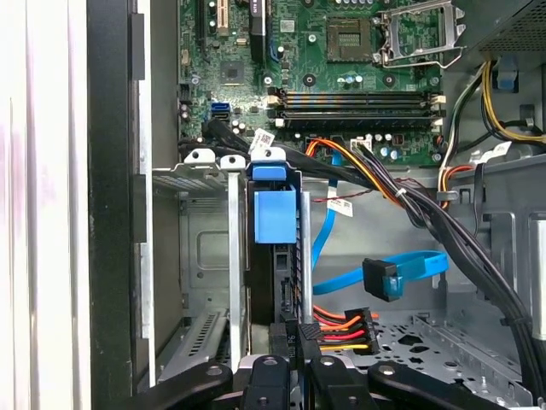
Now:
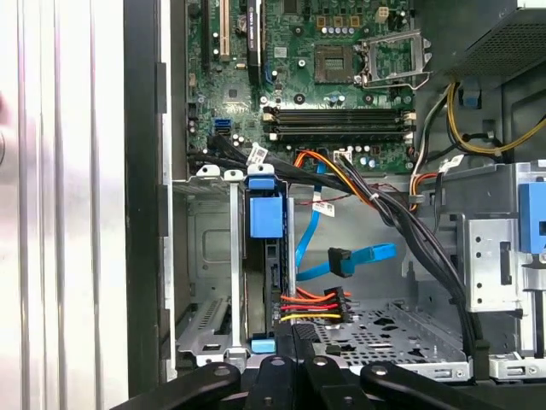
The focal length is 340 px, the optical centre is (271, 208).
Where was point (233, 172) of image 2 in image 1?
[232, 158]
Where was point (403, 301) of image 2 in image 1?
[428, 314]
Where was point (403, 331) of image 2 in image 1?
[436, 354]
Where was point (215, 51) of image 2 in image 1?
[211, 23]
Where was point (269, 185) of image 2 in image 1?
[278, 175]
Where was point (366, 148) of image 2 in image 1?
[387, 136]
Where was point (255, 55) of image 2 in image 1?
[259, 22]
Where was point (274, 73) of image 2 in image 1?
[280, 49]
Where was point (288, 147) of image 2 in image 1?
[297, 135]
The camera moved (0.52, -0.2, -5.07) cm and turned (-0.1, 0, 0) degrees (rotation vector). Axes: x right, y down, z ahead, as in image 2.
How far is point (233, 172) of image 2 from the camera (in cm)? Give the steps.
Match in image 1: (232, 158)
Lens distortion: small
Corrected for the turn = (232, 158) rotated by (0.1, 0, 0) degrees = (232, 157)
Shift in y = 157 - 172 = -15 px
Pixels from centre = 157 - 208 = -51 px
Depth = (focal length · move down - pixels from centre · move ahead) / shift = (340 · (-0.2) - (-51) · (-5.07)) / (-15) = (-68 - 258.57) / (-15) = -326.57 / (-15) = 21.8 cm
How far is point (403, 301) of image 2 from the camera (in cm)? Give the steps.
Match in image 1: (428, 314)
Lens distortion: small
Corrected for the turn = (428, 314) rotated by (0.1, 0, 0) degrees = (428, 313)
Shift in x = 428 - 403 = 25 px
Pixels from centre = 428 - 271 = 157 px
Depth = (focal length · move right - pixels from centre · move ahead) / shift = (340 · 0.52 - 157 · (-5.07)) / 25 = (176.8 - (-795.99)) / 25 = 972.79 / 25 = 38.9 cm
